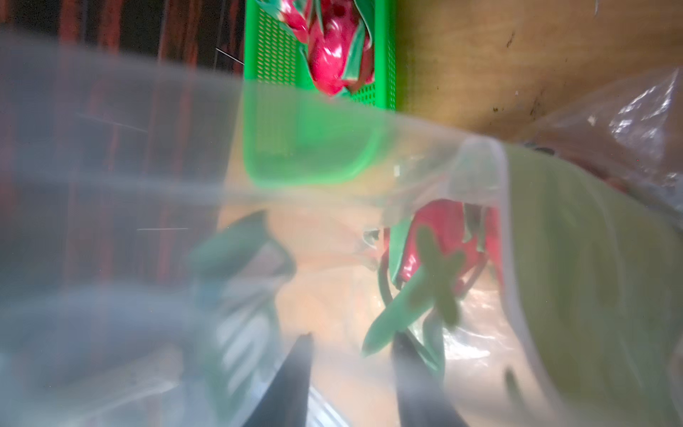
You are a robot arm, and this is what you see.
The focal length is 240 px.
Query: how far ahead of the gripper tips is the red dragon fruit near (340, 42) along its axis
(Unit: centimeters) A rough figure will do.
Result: ~27 centimeters
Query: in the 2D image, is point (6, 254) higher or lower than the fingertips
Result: higher
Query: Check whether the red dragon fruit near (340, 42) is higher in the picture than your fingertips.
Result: yes
